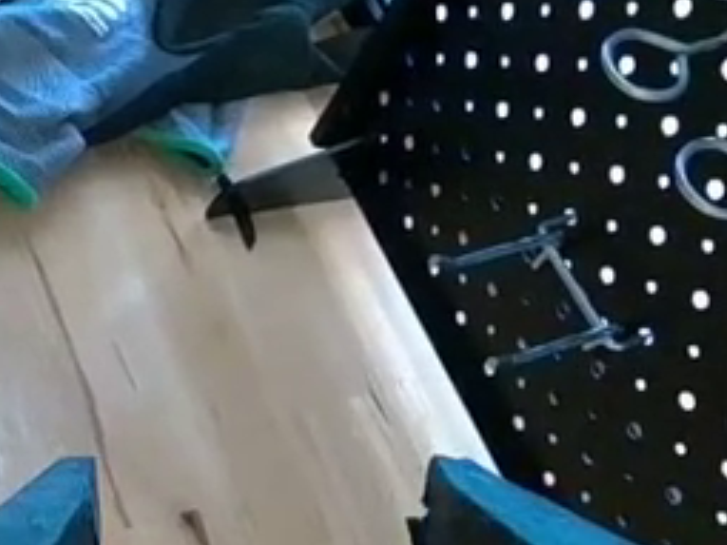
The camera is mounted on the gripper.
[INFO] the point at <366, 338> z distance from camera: 430 millimeters
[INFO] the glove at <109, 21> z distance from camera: 417 millimeters
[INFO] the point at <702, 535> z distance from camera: 330 millimeters
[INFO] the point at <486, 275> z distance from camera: 387 millimeters
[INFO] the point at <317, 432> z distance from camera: 389 millimeters
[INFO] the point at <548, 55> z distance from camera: 339 millimeters
